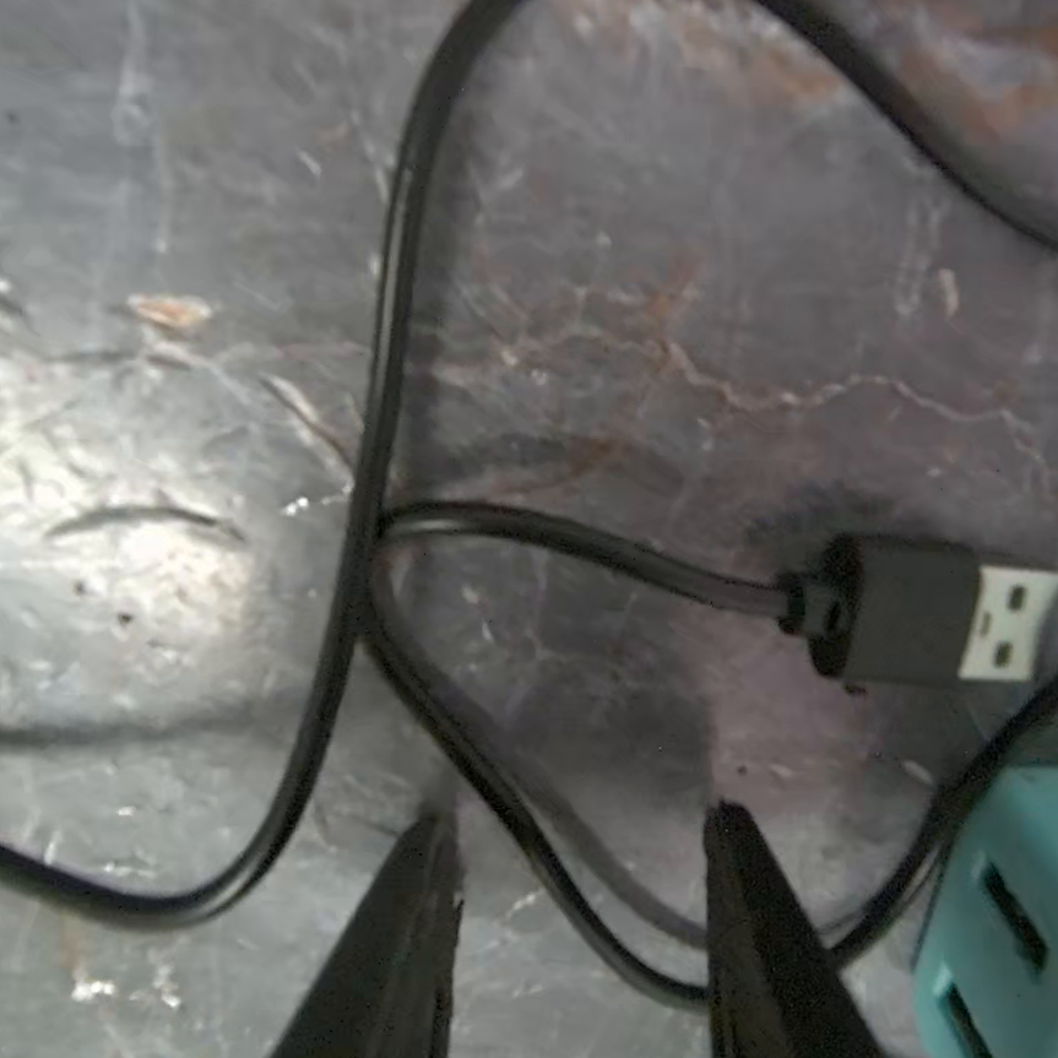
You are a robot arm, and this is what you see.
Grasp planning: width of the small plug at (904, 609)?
0.016 metres
